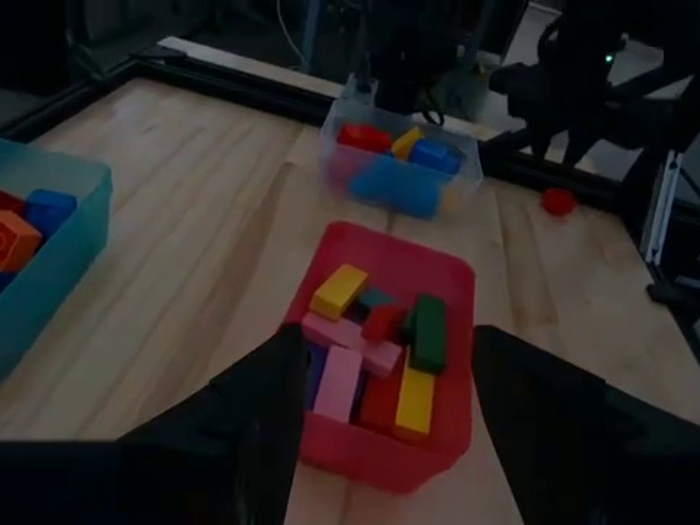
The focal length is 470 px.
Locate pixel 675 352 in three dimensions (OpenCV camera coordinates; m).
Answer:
(0.333, 0.092, 0.475)

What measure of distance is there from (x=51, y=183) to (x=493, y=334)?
40.7 cm

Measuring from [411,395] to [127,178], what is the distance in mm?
358

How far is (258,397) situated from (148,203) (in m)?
0.439

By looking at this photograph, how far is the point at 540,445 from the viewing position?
3.02 inches

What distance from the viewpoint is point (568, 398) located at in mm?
70

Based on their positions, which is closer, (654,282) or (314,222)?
(314,222)

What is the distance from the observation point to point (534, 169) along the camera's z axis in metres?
0.692

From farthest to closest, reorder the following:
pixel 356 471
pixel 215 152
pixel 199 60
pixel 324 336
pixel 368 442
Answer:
pixel 199 60, pixel 215 152, pixel 324 336, pixel 356 471, pixel 368 442

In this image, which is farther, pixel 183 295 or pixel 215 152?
pixel 215 152

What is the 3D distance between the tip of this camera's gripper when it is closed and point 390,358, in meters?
0.240

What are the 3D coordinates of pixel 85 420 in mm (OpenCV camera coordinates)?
(-164, 98, 289)

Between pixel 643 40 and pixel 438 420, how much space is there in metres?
0.367

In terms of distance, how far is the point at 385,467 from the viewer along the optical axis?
0.901 feet

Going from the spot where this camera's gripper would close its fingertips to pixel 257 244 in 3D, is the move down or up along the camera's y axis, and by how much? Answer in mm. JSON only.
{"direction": "up", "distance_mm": 38}

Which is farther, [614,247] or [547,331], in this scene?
[614,247]

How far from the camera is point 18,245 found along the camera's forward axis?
0.326m

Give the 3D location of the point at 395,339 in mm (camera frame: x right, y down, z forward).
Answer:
(36, 60, 371)

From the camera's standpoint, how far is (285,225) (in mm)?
484

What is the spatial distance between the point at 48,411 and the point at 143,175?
0.277 meters

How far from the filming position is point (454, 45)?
0.597 meters

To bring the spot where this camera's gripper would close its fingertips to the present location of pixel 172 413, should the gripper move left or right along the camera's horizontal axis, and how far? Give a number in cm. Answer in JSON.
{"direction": "left", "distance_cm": 3.5}

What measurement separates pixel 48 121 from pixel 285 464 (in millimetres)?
571

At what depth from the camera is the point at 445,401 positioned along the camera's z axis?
318 mm

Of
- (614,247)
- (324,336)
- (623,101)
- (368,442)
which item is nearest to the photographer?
(368,442)

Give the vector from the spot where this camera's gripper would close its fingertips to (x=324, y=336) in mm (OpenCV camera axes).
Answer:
(-29, 34, 235)

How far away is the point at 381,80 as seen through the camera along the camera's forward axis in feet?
2.067
